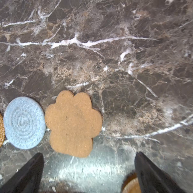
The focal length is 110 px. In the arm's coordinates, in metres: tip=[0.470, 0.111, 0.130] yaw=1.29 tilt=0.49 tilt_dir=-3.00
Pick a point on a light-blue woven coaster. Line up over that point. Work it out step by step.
Light-blue woven coaster: pixel (24, 122)
Spot straight below the gripper: (99, 123)
Gap right in the picture ≈ -0.163 m
Gap up in the picture ≈ -0.006 m
Picture right, in the arm's axes = (cos(yaw), sin(yaw)) = (cos(1.29), sin(1.29)) = (0.277, 0.961)
Picture up, in the arm's axes = (-sin(yaw), cos(yaw)) = (-0.961, 0.277)
Move = gap right × picture right + gap up × picture up = -0.163 × (0.277, 0.961) + (-0.006) × (-0.961, 0.277) = (-0.039, -0.158) m
Goal = tip + move = (0.470, 0.111) + (-0.039, -0.158) = (0.431, -0.047) m
Distance to move = √((-0.039)² + (-0.158)²) = 0.163 m
Already lined up (within 0.02 m)? 0.163 ≥ 0.02, so no
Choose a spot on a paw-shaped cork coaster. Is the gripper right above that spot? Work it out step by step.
Paw-shaped cork coaster: pixel (73, 123)
Spot straight below the gripper: (99, 123)
Gap right in the picture ≈ -0.051 m
Gap up in the picture ≈ -0.002 m
Picture right, in the arm's axes = (cos(yaw), sin(yaw)) = (cos(1.29), sin(1.29)) = (0.277, 0.961)
Picture up, in the arm's axes = (-sin(yaw), cos(yaw)) = (-0.961, 0.277)
Move = gap right × picture right + gap up × picture up = -0.051 × (0.277, 0.961) + (-0.002) × (-0.961, 0.277) = (-0.012, -0.050) m
Goal = tip + move = (0.470, 0.111) + (-0.012, -0.050) = (0.458, 0.061) m
Distance to move = √((-0.012)² + (-0.050)²) = 0.051 m
Lined up (within 0.02 m)? 0.051 ≥ 0.02, so no
